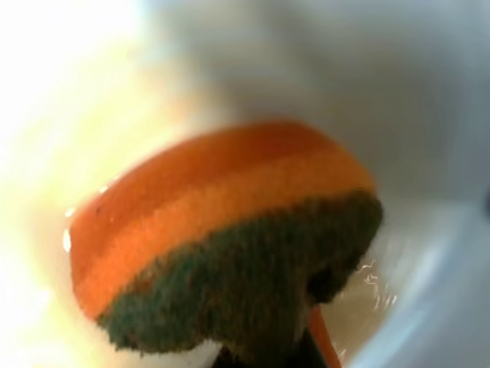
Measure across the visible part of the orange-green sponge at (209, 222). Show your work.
Real span ≈ 4.7 cm
Opposite edges: (157, 155), (299, 336)
Span in pixels = √((299 − 157)² + (336 − 155)²) = 230 px
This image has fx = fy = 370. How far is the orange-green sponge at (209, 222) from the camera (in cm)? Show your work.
Depth = focal length × real span / span in pixels = 370 × 4.7 / 230 = 7.6 cm
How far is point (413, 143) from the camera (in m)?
0.094
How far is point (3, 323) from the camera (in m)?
0.075
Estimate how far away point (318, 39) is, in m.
0.074
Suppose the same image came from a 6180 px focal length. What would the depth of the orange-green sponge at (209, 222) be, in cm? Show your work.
Depth = focal length × real span / span in pixels = 6180 × 4.7 / 230 = 126.3 cm
